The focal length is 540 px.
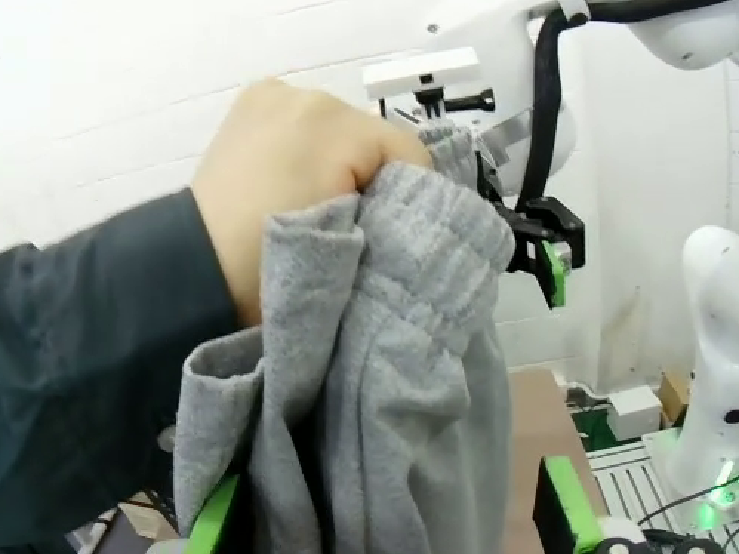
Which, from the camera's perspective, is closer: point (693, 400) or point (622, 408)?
point (693, 400)

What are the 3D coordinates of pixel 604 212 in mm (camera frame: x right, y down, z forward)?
(778, -217, 1647)

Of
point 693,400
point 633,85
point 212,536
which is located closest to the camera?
point 212,536

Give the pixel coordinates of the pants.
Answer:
(379,387)

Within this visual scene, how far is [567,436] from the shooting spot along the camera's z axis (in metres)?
0.692

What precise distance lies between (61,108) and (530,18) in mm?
1725

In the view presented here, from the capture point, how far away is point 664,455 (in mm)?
778

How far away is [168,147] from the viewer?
1.626 m

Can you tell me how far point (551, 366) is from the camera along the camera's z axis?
1867 mm

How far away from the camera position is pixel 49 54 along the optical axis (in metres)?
1.509

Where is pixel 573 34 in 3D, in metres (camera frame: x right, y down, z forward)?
(0.632, -0.742, 1.447)

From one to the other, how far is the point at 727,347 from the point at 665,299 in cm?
128.5

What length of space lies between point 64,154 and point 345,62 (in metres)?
1.022

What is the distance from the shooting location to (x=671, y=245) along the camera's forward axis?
5.474 ft

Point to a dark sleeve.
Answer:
[11, 387]

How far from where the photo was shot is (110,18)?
4.827 feet

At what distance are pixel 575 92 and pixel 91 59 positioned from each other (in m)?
1.566

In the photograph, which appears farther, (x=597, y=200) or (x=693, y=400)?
(x=597, y=200)

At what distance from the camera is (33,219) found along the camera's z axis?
5.656 feet
